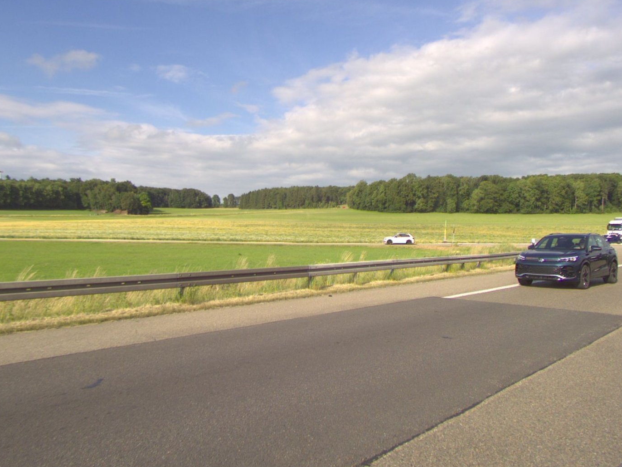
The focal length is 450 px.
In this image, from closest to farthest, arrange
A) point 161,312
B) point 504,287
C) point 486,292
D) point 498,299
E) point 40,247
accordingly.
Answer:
point 161,312
point 498,299
point 486,292
point 504,287
point 40,247

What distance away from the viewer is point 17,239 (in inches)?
2848

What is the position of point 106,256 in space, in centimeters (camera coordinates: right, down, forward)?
(-2172, 231, 4633)

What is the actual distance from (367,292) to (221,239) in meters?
68.8

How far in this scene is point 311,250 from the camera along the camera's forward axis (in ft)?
191

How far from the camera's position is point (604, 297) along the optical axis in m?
11.6

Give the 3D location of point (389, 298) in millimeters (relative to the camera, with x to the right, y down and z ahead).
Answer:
(1894, 1533, 11115)

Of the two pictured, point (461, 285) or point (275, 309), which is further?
point (461, 285)

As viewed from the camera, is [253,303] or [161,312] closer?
[161,312]

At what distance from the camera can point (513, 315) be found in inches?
345

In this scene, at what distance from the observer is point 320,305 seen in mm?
9981

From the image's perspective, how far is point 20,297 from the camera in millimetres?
7258

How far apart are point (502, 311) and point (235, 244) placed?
2394 inches

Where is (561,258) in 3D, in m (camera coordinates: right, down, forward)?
(7.32, 0.69, 13.75)

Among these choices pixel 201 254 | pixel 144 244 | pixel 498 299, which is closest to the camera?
pixel 498 299

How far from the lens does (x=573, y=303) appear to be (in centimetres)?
1050

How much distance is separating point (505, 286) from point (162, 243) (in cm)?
6218

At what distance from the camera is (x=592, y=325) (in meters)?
7.84

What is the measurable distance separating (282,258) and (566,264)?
33.8 meters

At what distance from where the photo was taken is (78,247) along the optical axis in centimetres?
6106

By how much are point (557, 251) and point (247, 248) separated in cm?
5058

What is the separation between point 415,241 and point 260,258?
30.9 meters

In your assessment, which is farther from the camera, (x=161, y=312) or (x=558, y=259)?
(x=558, y=259)
